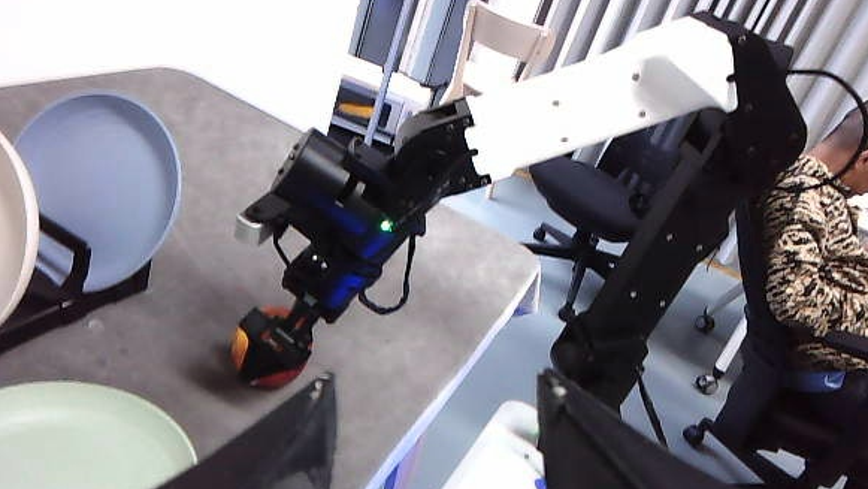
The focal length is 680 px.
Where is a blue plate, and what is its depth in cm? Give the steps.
Location: (100, 157)
Edge pixels: (47, 215), (173, 143)
Apparent size = √((173 - 47)² + (215 - 143)²) = 145 px
Actual size ≈ 14.6 cm
Depth = focal length · actual size / apparent size = 680 · 14.6 / 145 = 68.5 cm
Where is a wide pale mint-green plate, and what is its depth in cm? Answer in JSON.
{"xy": [47, 453], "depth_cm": 51.2}
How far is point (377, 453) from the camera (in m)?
0.622
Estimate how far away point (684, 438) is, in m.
2.120
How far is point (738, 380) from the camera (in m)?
1.748
